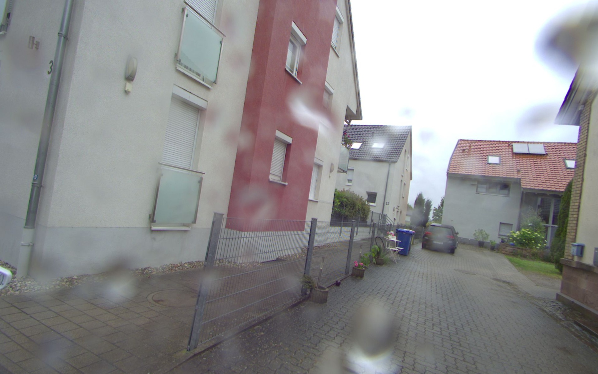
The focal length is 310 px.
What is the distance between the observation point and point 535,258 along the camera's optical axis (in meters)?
19.3

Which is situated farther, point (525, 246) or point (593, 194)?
point (525, 246)

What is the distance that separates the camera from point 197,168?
6398 mm

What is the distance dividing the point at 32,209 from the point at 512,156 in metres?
32.5

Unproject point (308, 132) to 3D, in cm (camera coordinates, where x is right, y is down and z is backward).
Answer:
(25, -185, -945)

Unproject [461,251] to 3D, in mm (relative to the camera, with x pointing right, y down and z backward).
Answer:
(9567, 3243, -18286)

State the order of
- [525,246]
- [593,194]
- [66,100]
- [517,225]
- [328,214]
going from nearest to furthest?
[66,100]
[593,194]
[328,214]
[525,246]
[517,225]

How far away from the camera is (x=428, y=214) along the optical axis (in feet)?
116

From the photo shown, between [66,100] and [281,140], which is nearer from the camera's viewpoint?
[66,100]

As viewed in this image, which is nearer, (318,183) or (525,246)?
(318,183)

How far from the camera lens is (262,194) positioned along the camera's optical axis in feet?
25.1

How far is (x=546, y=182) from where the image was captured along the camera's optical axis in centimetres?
2336

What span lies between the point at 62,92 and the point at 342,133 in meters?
10.7

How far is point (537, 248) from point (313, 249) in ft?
56.6

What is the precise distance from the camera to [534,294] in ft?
30.3

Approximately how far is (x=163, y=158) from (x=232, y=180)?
74.0 inches

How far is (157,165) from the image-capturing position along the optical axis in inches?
216

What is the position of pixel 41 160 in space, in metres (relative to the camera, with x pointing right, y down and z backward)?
(-3.48, -0.45, -4.14)

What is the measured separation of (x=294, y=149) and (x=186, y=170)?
134 inches

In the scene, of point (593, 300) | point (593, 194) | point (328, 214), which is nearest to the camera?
point (593, 300)

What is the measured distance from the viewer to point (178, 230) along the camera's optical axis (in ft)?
19.8

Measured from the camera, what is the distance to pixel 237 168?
289 inches

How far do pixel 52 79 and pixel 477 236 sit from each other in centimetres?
2799
